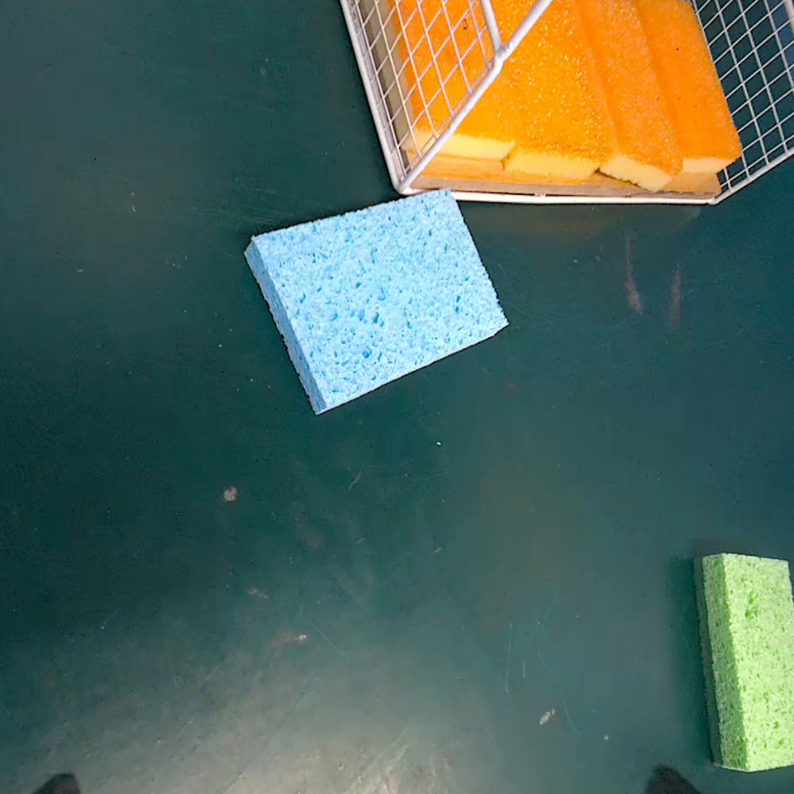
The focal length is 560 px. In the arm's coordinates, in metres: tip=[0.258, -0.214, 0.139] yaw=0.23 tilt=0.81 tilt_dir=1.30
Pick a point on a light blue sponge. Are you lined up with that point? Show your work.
Light blue sponge: pixel (376, 285)
Going straight down, the gripper lands at: (202, 691)
Offset right in the image ≈ 0.064 m
Offset up in the image ≈ 0.160 m
Image right, in the arm's axes = (cos(yaw), sin(yaw)) = (cos(0.23), sin(0.23)) = (0.974, 0.228)
Image up, in the arm's axes = (-sin(yaw), cos(yaw)) = (-0.228, 0.974)
Move = offset right * image right + offset up * image up = 0.064 * (0.974, 0.228) + 0.160 * (-0.228, 0.974) = (0.026, 0.170) m
Target = tip + move = (0.258, -0.214) + (0.026, 0.170) = (0.284, -0.044) m
Distance to move = sqrt(0.026^2 + 0.170^2) = 0.172 m
Lined up (within 0.02 m)? 0.172 >= 0.02, so no
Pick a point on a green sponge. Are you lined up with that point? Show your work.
Green sponge: pixel (762, 732)
Going straight down, the gripper lands at: (202, 691)
Offset right in the image ≈ 0.311 m
Offset up in the image ≈ -0.039 m
Image right, in the arm's axes = (cos(yaw), sin(yaw)) = (cos(0.23), sin(0.23)) = (0.974, 0.228)
Image up, in the arm's axes = (-sin(yaw), cos(yaw)) = (-0.228, 0.974)
Move = offset right * image right + offset up * image up = 0.311 * (0.974, 0.228) + (-0.039) * (-0.228, 0.974) = (0.312, 0.033) m
Target = tip + move = (0.258, -0.214) + (0.312, 0.033) = (0.570, -0.181) m
Distance to move = sqrt(0.312^2 + 0.033^2) = 0.314 m
Lined up (within 0.02 m)? 0.314 >= 0.02, so no
